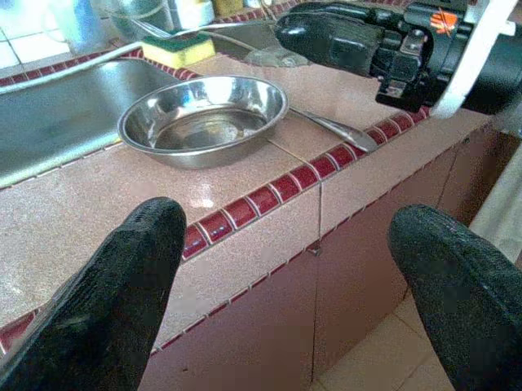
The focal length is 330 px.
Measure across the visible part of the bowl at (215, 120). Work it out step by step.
Real size ≈ 13.7 cm
Edge pixels: (122, 138), (288, 107)
Size in pixels = √((288 − 122)² + (138 − 107)²) = 169 px
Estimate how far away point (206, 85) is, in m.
0.34
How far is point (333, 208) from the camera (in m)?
0.28
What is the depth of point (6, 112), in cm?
49.7
